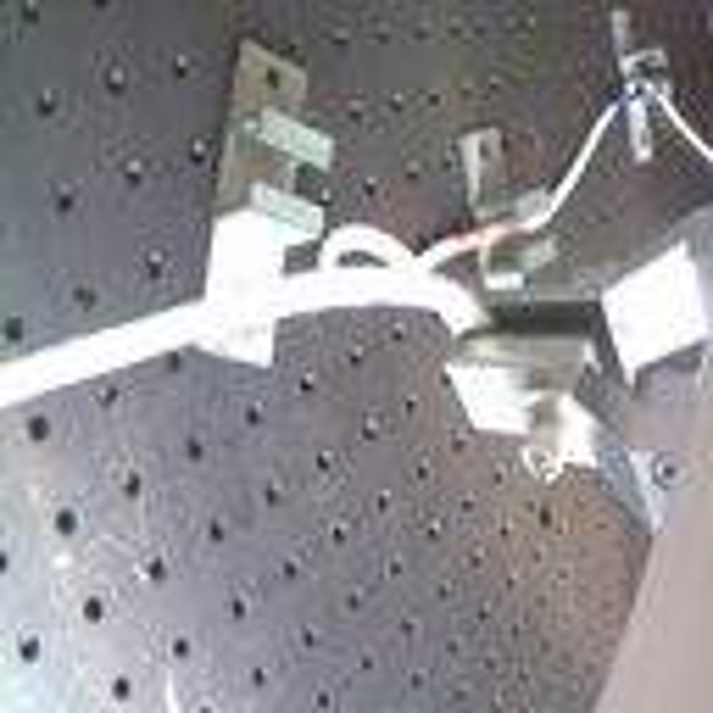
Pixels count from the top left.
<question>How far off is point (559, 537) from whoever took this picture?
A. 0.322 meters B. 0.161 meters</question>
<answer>A</answer>
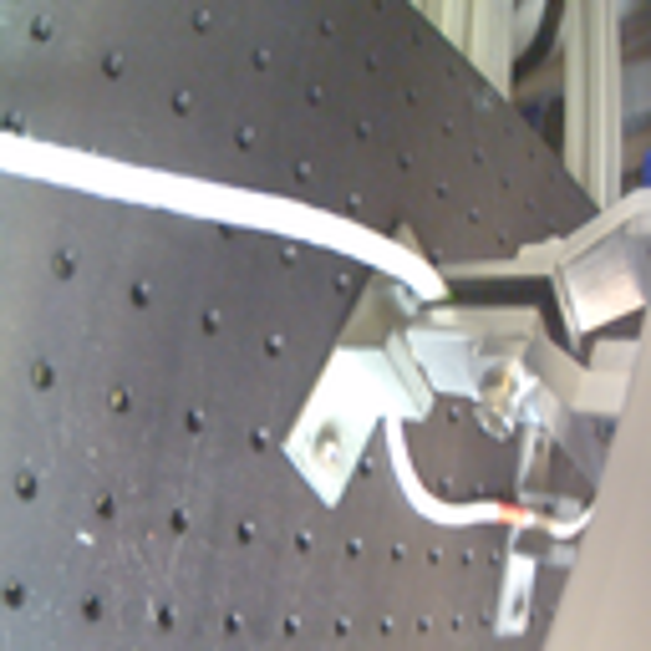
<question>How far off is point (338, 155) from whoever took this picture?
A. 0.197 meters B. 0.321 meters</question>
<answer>A</answer>
